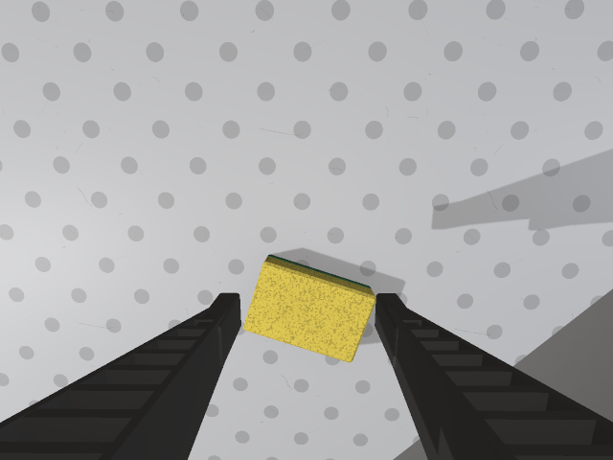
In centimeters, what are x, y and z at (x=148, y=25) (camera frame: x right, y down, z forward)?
(-11.5, -14.9, 20.8)

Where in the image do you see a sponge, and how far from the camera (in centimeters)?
(309, 309), 21.6 centimeters

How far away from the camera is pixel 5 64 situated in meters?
0.214

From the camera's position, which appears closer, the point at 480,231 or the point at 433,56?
the point at 433,56

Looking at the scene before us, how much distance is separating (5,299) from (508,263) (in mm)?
425

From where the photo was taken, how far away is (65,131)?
0.727ft

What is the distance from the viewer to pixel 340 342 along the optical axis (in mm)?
220

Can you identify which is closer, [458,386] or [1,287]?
[458,386]

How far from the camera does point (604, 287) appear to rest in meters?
0.233

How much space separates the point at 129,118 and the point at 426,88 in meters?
0.225

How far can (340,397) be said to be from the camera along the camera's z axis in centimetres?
25.5

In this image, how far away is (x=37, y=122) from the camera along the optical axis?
0.724ft

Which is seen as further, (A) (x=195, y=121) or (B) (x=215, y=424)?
(B) (x=215, y=424)

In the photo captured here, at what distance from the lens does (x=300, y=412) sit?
0.848 feet

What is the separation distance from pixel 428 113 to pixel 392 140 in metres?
0.032

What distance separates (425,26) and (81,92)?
259 millimetres

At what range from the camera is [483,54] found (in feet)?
0.676

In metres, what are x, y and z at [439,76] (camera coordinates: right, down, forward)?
(0.097, -0.113, 0.209)
